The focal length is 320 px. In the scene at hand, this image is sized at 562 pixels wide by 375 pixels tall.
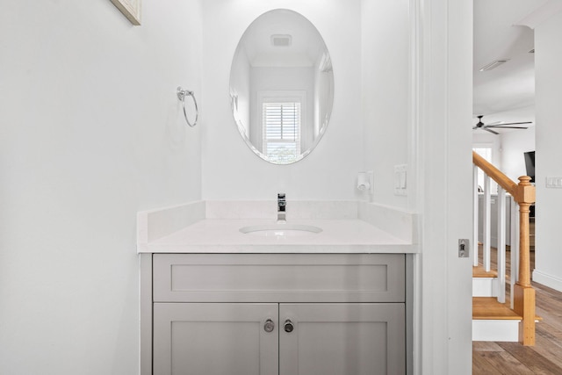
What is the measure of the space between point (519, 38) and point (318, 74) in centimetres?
285

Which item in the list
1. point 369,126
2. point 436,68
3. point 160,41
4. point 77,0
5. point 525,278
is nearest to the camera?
point 77,0

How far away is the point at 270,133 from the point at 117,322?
1.24 meters

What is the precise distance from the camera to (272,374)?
1092mm

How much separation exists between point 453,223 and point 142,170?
3.40ft

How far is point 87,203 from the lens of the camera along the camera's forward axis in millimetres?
798

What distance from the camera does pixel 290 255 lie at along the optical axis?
1.10m

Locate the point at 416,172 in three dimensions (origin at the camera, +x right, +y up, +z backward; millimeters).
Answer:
(448, 49, -1071)

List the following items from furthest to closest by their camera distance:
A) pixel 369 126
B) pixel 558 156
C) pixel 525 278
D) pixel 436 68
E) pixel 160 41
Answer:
pixel 558 156
pixel 525 278
pixel 369 126
pixel 160 41
pixel 436 68

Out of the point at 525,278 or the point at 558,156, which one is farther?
the point at 558,156

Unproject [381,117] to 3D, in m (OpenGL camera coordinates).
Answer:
(0.47, 0.33, -1.50)

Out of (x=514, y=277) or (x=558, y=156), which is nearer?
(x=514, y=277)

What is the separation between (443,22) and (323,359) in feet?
3.81

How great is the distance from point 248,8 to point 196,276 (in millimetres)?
1529

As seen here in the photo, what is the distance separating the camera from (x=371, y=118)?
5.49 ft

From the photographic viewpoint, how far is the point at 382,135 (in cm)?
150

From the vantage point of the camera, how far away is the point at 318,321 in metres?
1.09

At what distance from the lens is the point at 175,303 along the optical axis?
1.09 metres

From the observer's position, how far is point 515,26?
3.13 meters

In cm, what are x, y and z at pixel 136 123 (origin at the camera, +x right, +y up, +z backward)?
(-47, 21, -105)

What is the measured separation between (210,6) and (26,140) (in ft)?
5.12

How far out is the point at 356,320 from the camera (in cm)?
109

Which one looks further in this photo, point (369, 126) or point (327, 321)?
point (369, 126)
